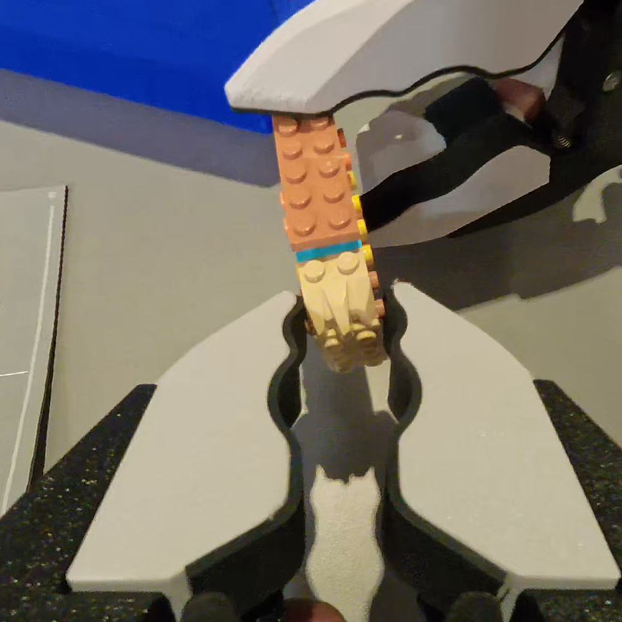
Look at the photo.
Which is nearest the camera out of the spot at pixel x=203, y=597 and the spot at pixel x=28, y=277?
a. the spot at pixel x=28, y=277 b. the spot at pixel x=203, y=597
b

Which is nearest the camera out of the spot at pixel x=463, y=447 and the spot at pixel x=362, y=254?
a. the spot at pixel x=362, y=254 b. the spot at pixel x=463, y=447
b

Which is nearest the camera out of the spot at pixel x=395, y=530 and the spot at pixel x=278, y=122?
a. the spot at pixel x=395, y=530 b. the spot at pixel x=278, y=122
a

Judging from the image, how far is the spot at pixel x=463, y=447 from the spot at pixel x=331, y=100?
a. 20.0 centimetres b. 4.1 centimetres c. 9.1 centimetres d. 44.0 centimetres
c

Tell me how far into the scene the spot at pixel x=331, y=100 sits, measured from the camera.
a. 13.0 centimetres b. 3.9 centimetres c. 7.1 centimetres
a

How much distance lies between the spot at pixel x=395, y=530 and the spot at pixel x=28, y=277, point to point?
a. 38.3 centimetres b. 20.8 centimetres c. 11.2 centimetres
b

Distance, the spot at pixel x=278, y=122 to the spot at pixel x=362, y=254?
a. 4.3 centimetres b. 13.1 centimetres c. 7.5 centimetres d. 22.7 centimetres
a

